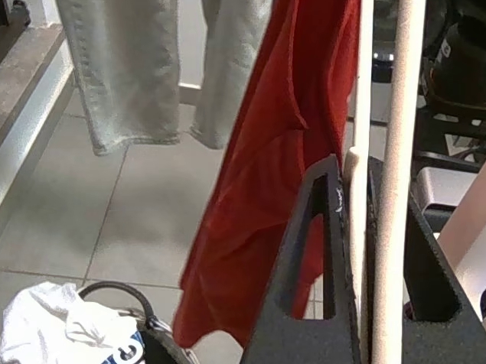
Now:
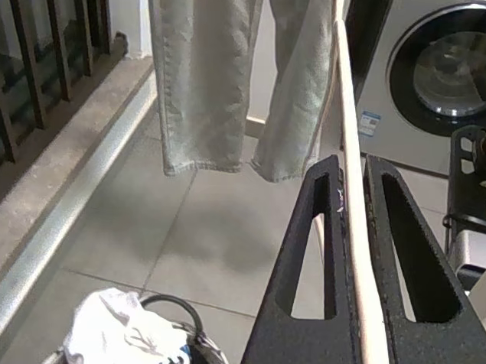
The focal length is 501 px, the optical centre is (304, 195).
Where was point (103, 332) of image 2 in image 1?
[40, 331]
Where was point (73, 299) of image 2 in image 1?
[4, 300]
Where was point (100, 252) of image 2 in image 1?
[30, 246]
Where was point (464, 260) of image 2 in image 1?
[428, 200]
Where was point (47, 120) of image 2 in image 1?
out of view
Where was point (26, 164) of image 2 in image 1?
out of view
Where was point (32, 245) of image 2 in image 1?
out of view
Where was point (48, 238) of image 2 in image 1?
out of view
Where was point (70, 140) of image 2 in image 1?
out of view
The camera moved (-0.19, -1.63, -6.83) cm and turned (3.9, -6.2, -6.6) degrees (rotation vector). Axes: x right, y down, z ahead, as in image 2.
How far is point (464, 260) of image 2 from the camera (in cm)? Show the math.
Match in image 1: (428, 200)
Lens distortion: small
Corrected for the turn = (428, 200) rotated by (-3.9, 6.2, 6.6) degrees = (484, 253)
Shift in x = 484 − 464 = 20 px
Pixels from centre = 484 − 304 = 180 px
Depth = (focal length × move right − pixels from centre × move ahead) ÷ shift = (501 × (-0.19) − 180 × (-6.83)) ÷ 20 = (-95.19 − (-1229.4)) ÷ 20 = 1134.21 ÷ 20 = 56.7 cm
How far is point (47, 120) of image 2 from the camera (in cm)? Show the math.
Match in image 1: out of view, so can't triangulate
Estimated depth ≈ 125.3 cm
